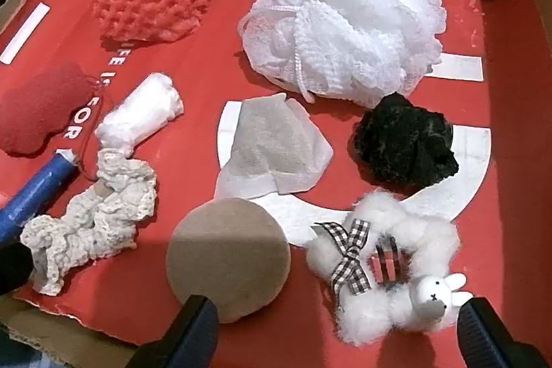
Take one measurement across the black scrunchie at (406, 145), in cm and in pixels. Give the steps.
Actual span: about 5.0 cm
Edges: (356, 125), (457, 171)
Span in pixels = sqrt((457 - 356)^2 + (171 - 125)^2) = 111 px
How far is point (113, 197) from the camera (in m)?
0.164
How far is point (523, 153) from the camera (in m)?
0.179
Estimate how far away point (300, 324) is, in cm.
15.5
